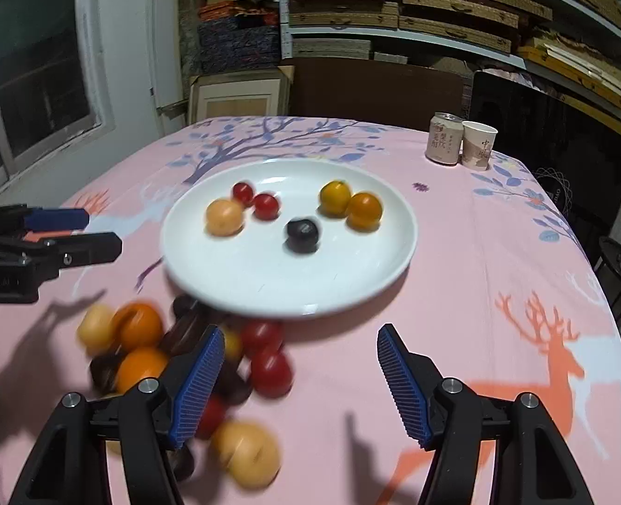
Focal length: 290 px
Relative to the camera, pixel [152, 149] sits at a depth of 21.1 in.
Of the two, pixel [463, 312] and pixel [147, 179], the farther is pixel [147, 179].
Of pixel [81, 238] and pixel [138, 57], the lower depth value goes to pixel [81, 238].
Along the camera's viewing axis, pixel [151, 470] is 1.7 in out.
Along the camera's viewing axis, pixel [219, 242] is 11.3 in out.
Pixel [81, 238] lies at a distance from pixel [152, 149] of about 20.5 in.
